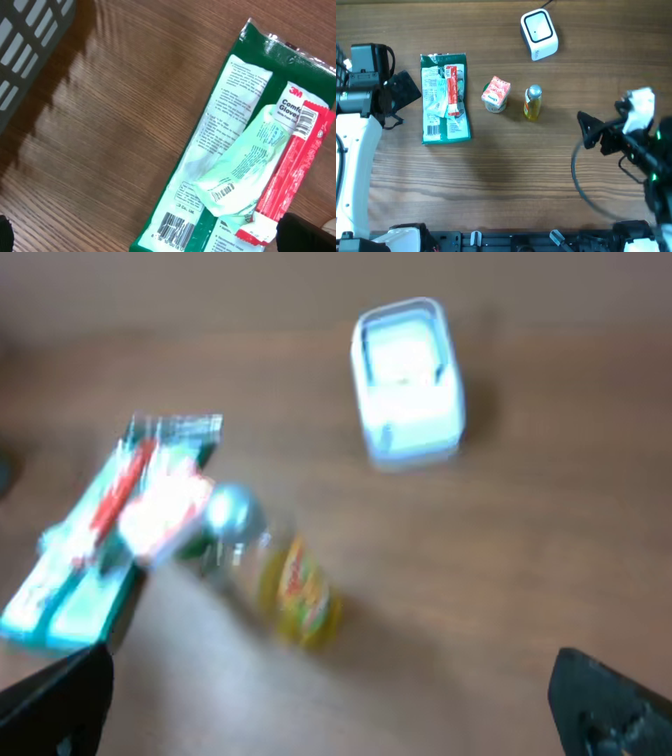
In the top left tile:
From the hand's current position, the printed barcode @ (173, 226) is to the right.
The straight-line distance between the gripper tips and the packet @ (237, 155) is 18.9 cm.
